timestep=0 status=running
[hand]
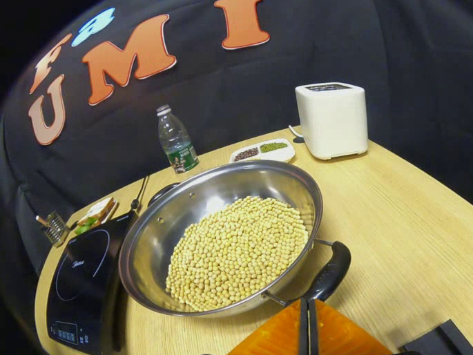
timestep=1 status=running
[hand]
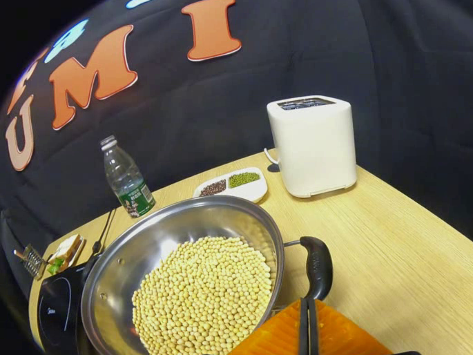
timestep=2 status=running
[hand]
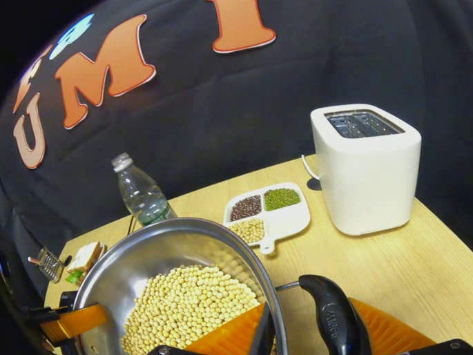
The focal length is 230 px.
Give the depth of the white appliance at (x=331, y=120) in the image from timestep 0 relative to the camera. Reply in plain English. Maybe 37.5 cm.
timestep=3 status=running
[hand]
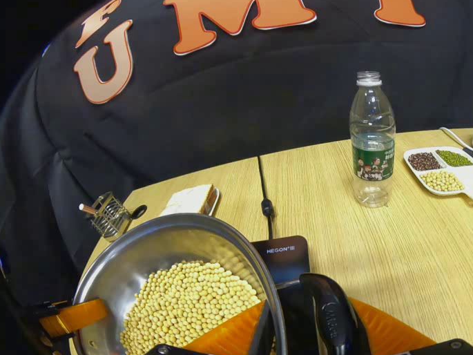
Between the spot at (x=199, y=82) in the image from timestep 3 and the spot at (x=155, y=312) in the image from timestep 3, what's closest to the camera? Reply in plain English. I'd say the spot at (x=155, y=312) in the image from timestep 3.
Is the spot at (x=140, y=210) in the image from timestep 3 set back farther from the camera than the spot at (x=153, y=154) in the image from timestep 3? No.
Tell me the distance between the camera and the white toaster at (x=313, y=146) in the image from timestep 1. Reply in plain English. The depth is 29.4 cm.
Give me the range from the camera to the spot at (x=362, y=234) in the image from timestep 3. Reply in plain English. Roughly 26.2 cm.
